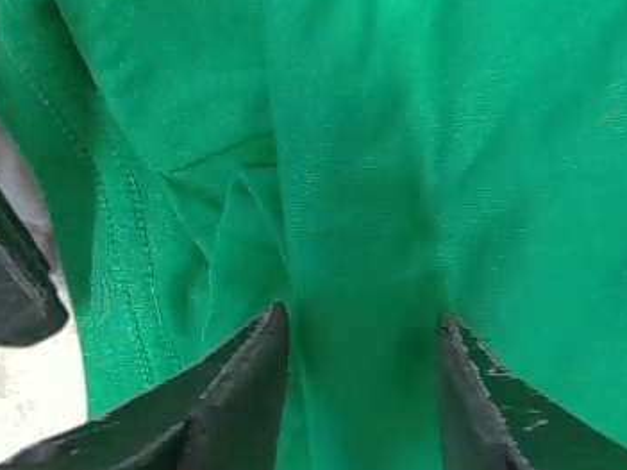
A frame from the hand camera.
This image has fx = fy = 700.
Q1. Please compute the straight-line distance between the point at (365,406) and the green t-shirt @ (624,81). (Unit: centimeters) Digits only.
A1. 9.0

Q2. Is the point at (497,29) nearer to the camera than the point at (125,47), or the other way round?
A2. point at (497,29)

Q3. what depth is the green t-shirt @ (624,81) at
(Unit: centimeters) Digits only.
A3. 13.5

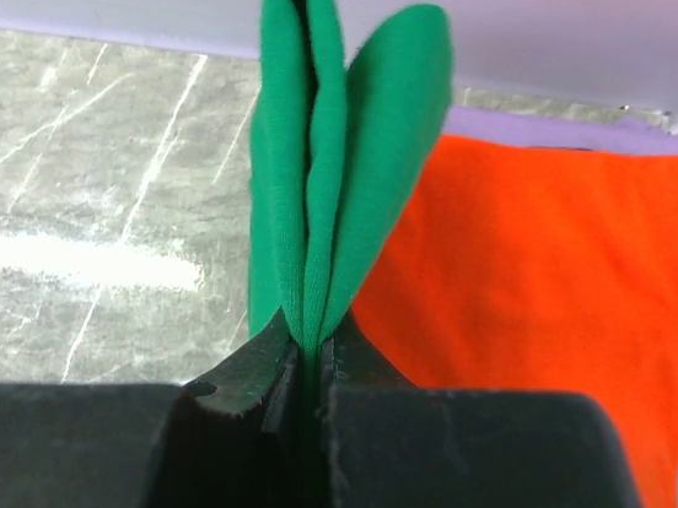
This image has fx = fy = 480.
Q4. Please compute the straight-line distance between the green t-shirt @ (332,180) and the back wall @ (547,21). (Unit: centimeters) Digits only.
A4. 21.5

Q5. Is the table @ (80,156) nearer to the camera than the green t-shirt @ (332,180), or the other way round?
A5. green t-shirt

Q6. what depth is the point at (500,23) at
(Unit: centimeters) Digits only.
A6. 26.0

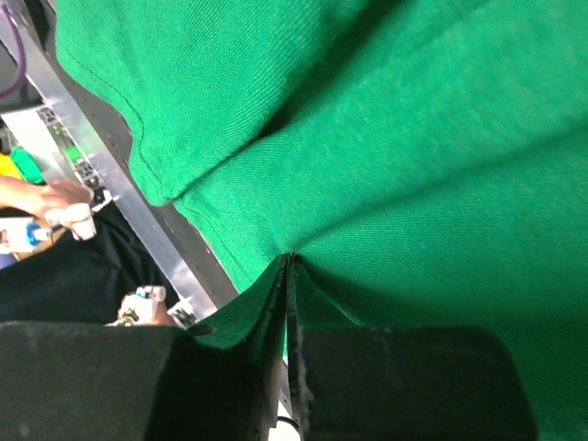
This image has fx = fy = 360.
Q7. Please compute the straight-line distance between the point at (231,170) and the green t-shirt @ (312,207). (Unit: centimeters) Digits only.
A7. 4.5

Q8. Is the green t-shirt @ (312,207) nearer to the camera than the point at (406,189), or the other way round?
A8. point at (406,189)

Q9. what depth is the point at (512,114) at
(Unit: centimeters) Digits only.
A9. 6.6

